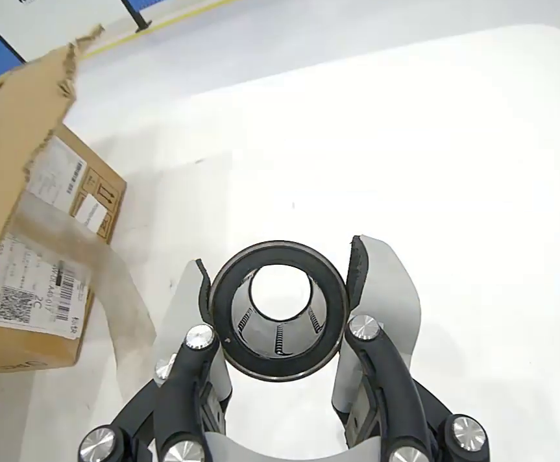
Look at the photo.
Input: I want to know how far the spot at x=243, y=121 is from the white table near x=430, y=148. Measure in cm. Roughly is fine.
Output: 25 cm.
Input: Depth reading at the spot at x=243, y=121, in cm? Roughly is fine.
Output: 43 cm.
Input: Is the white table near x=430, y=148 more in the foreground than the spot at x=542, y=454? (yes/no)
Output: No.
